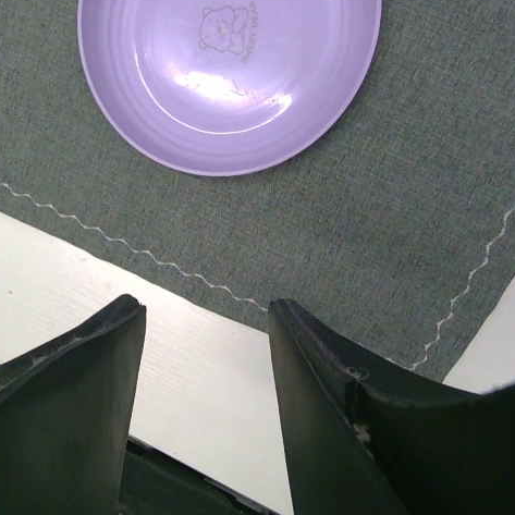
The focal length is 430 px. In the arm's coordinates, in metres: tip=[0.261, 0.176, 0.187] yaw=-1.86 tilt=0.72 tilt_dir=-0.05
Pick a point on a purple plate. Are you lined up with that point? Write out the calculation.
Purple plate: pixel (222, 84)
Spot straight below the gripper: (255, 234)
Offset right in the image ~ -0.026 m
Offset up in the image ~ 0.107 m
Image right, in the arm's axes = (cos(yaw), sin(yaw)) = (cos(-1.86), sin(-1.86)) = (-0.285, -0.958)
Image up, in the arm's axes = (-sin(yaw), cos(yaw)) = (0.958, -0.285)
Move = offset right * image right + offset up * image up = -0.026 * (-0.285, -0.958) + 0.107 * (0.958, -0.285) = (0.110, -0.006) m
Goal = tip + move = (0.261, 0.176) + (0.110, -0.006) = (0.371, 0.170) m
Length of the move = sqrt(0.110**2 + (-0.006)**2) = 0.110 m
Lined up (within 0.02 m)? 0.110 >= 0.02, so no
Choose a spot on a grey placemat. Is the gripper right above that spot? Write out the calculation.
Grey placemat: pixel (400, 227)
Spot straight below the gripper: (255, 234)
Offset right in the image ~ 0.101 m
Offset up in the image ~ 0.009 m
Image right, in the arm's axes = (cos(yaw), sin(yaw)) = (cos(-1.86), sin(-1.86)) = (-0.285, -0.958)
Image up, in the arm's axes = (-sin(yaw), cos(yaw)) = (0.958, -0.285)
Move = offset right * image right + offset up * image up = 0.101 * (-0.285, -0.958) + 0.009 * (0.958, -0.285) = (-0.020, -0.099) m
Goal = tip + move = (0.261, 0.176) + (-0.020, -0.099) = (0.241, 0.077) m
Length of the move = sqrt((-0.020)**2 + (-0.099)**2) = 0.101 m
Lined up (within 0.02 m)? 0.101 >= 0.02, so no
